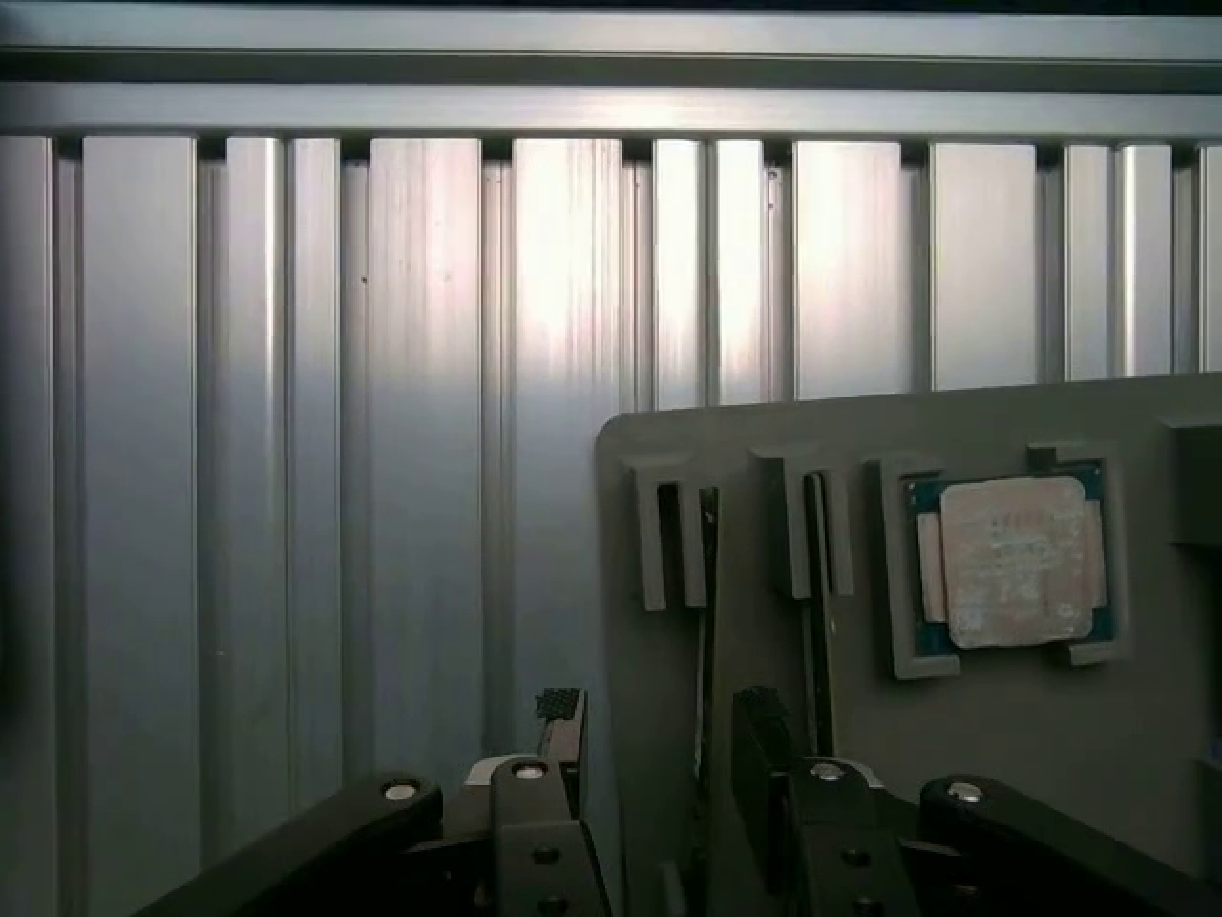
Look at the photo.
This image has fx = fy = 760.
For a 2cm opening, is the square silver processor chip narrow enough? True or false?
False.
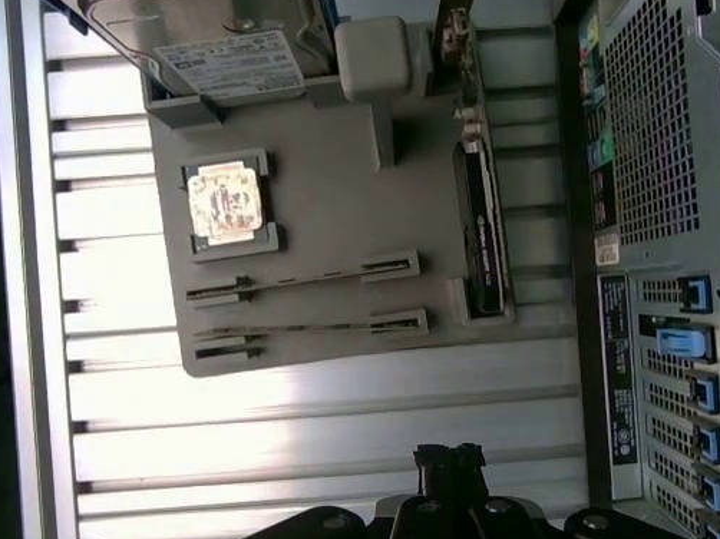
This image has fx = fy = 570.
For a 2.4cm opening, is the processor chip at (225, 201) narrow enough? True or false?
False.
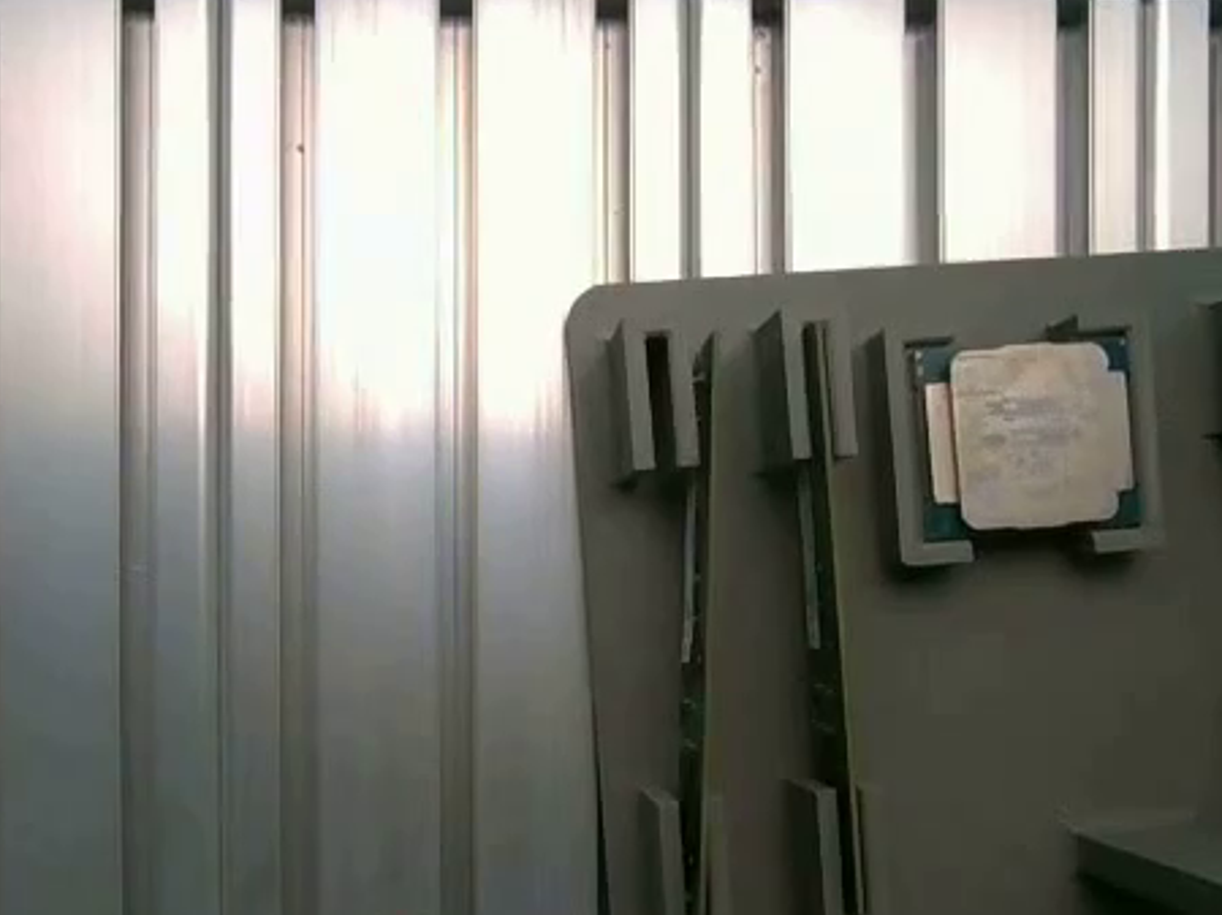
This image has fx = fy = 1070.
For a 7cm opening, is the silver processor chip at (1030, 416) narrow enough? True or false?
True.
